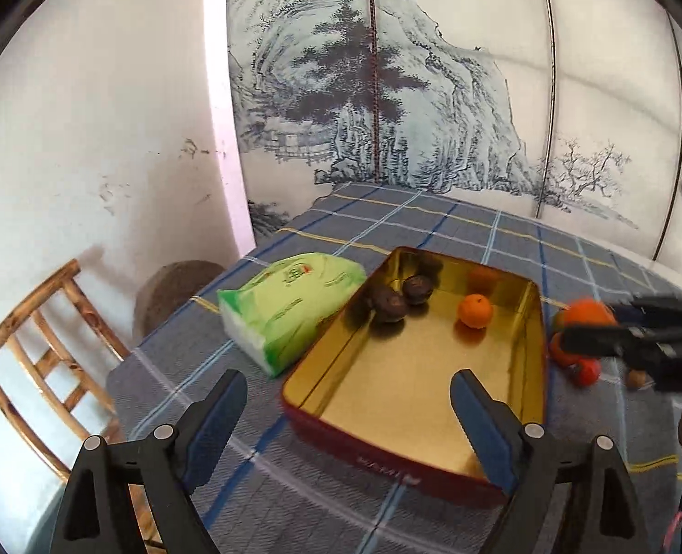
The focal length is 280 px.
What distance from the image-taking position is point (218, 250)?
103.2 centimetres

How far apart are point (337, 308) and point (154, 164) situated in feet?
2.666

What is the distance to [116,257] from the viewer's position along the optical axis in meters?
0.635

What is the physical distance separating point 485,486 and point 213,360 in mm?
255

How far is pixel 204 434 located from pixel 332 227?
46.3 cm

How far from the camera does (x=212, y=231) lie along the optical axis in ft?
3.218

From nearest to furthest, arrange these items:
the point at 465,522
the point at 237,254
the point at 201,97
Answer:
the point at 465,522, the point at 201,97, the point at 237,254

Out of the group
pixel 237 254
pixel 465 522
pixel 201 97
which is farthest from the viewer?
pixel 237 254

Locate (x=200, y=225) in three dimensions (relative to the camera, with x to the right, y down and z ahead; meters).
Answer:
(-0.508, -0.193, 0.926)

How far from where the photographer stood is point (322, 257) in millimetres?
288

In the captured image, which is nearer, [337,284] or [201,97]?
[337,284]

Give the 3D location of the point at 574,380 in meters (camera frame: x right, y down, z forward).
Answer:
(0.238, 0.101, 0.200)

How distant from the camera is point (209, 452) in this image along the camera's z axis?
6.9 centimetres

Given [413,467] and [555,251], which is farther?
[555,251]

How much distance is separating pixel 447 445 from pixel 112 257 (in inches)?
34.85

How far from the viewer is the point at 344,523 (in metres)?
0.131

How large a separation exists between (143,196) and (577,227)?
1306 mm

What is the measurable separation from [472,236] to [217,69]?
3.185 ft

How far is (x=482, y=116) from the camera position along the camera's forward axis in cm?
60.2

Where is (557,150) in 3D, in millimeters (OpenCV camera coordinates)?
(592, -366, 556)

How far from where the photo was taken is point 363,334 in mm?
278

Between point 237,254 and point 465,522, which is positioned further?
point 237,254

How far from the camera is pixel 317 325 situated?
9.57 inches
